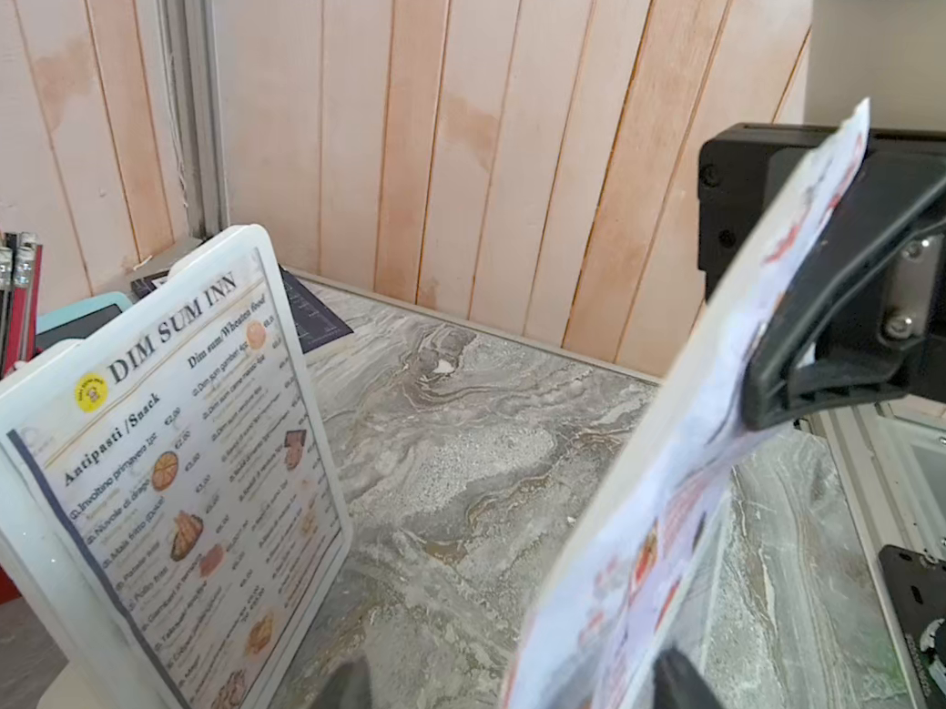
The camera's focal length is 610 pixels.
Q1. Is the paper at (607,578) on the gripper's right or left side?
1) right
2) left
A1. 1

